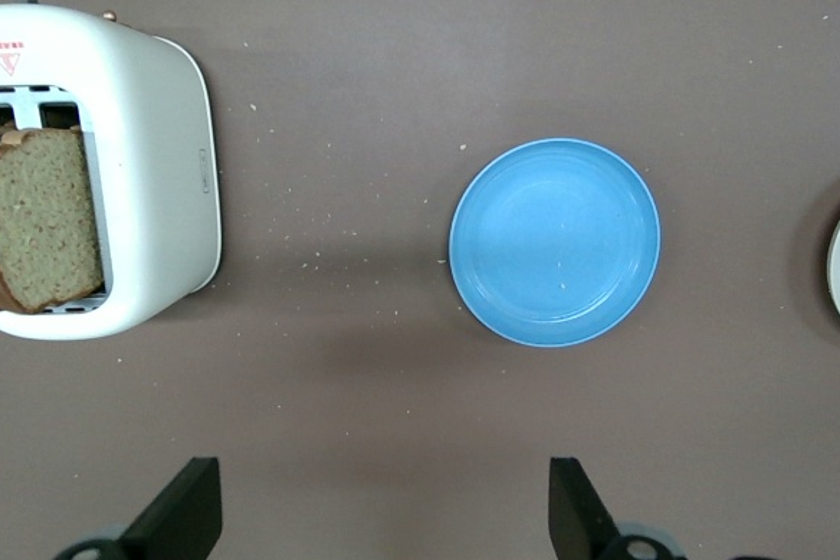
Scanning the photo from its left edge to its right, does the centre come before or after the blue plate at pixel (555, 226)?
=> before
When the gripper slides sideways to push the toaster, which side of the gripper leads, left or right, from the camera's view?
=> left
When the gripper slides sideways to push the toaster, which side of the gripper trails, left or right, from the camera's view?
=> right
